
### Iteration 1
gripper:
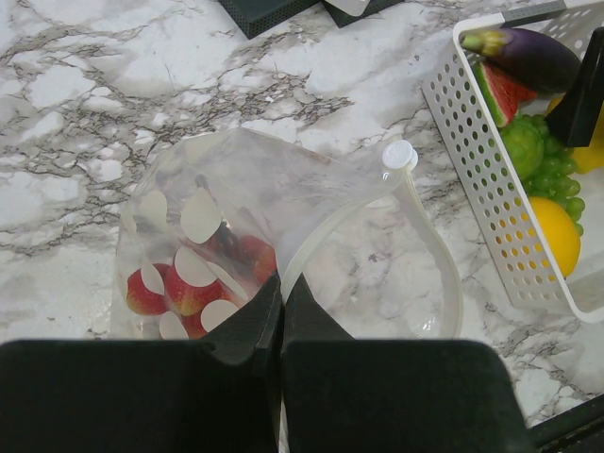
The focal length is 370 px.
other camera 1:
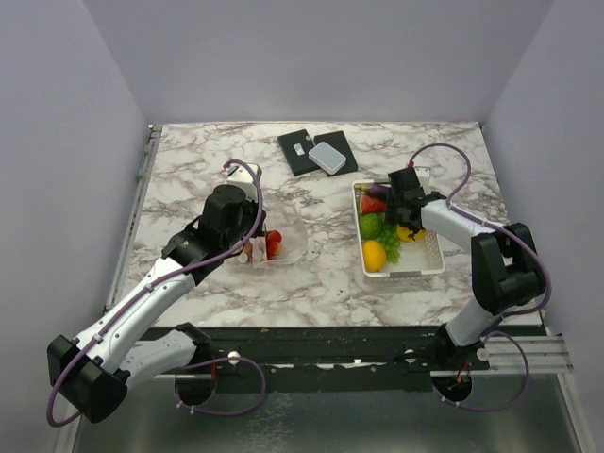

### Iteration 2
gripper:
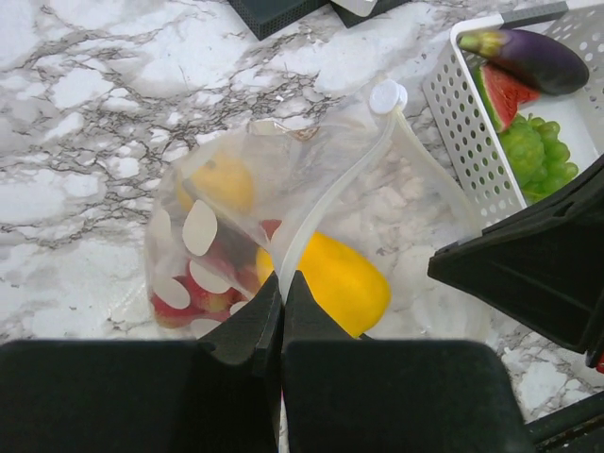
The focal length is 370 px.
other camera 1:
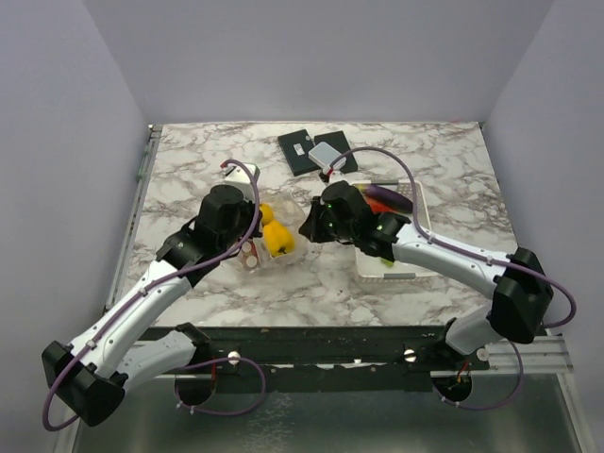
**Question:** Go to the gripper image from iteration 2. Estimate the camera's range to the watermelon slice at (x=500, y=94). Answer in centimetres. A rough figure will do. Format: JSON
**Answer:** {"answer_cm": 37}

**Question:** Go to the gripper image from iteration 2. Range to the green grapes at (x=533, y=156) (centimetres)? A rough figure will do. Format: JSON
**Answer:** {"answer_cm": 35}


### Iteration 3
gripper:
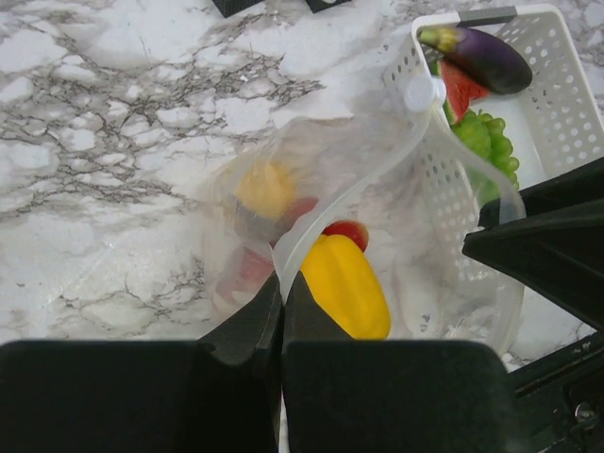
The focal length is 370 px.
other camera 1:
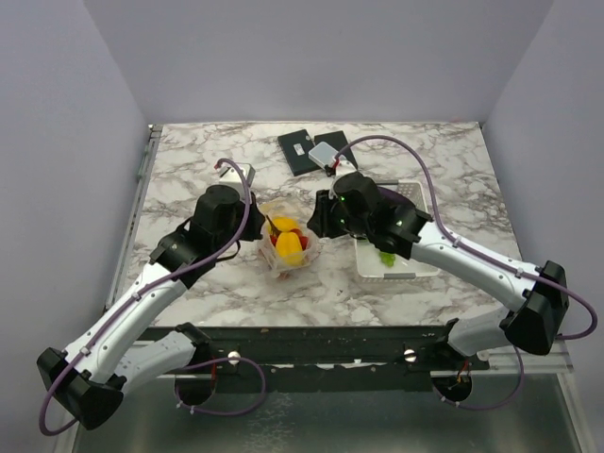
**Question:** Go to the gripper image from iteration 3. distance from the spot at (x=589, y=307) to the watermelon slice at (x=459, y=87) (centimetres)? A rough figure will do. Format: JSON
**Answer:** {"answer_cm": 32}

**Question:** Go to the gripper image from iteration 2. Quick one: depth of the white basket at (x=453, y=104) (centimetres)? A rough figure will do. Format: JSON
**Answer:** {"answer_cm": 38}

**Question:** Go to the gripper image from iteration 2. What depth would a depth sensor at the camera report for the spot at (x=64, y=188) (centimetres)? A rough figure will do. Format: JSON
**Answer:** {"answer_cm": 35}

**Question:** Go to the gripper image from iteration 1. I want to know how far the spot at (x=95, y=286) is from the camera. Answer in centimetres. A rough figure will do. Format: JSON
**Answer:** {"answer_cm": 32}

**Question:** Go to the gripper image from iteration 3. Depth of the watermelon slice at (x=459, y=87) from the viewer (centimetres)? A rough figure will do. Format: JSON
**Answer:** {"answer_cm": 41}

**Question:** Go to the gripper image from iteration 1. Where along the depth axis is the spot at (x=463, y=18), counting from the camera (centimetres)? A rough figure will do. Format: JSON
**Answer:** {"answer_cm": 45}

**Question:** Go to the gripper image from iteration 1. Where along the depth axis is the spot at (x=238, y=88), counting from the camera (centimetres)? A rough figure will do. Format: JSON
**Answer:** {"answer_cm": 38}

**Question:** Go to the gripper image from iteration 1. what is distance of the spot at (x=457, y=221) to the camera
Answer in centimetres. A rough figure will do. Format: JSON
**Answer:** {"answer_cm": 40}

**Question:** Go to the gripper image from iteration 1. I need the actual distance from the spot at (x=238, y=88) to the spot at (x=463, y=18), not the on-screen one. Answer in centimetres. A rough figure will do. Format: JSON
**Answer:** {"answer_cm": 30}

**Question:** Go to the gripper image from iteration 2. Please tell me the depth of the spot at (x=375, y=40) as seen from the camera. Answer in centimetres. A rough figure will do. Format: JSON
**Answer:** {"answer_cm": 43}

